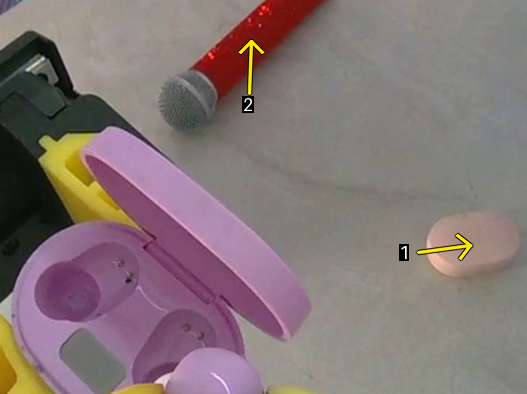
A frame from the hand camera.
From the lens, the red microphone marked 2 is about 52.8 centimeters away.
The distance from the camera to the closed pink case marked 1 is 39.6 centimeters.
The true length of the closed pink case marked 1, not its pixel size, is 6.2 centimeters.
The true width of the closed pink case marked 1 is 4.4 centimeters.
